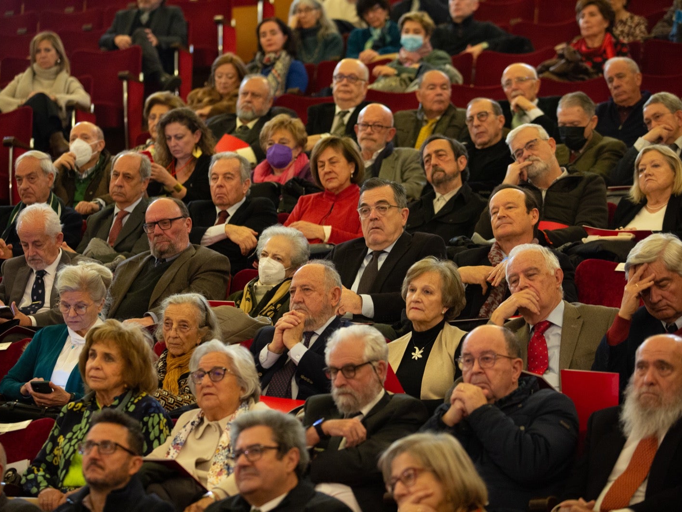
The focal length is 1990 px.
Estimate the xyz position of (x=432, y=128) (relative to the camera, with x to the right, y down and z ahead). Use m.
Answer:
(0.49, -0.69, 10.71)

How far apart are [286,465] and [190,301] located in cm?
198

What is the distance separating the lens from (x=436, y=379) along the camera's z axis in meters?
6.09

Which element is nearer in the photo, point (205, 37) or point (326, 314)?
point (326, 314)

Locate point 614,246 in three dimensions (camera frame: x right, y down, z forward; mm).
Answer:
(1033, -35, 7515)

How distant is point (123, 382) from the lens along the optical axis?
5910 mm

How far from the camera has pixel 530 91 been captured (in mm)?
10881

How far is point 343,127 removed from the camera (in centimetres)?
1120

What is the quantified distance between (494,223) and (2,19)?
10.0m

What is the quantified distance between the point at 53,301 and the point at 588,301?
2.35 meters

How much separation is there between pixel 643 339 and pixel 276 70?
24.6 feet

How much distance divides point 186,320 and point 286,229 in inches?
48.4

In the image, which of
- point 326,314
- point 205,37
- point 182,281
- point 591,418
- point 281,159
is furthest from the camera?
point 205,37

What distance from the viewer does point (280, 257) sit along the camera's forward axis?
25.1 ft

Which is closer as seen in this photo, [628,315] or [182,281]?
[628,315]

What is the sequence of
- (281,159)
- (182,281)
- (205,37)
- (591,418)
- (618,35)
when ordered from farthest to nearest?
(205,37)
(618,35)
(281,159)
(182,281)
(591,418)

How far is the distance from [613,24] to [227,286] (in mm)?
4883

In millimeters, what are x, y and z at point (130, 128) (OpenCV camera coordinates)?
(-1422, -859, 13434)

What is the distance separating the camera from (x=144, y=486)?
17.2 ft

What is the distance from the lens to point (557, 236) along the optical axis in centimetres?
786

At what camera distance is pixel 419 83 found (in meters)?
11.5

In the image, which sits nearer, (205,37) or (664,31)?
(664,31)

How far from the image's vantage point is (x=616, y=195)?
931 cm
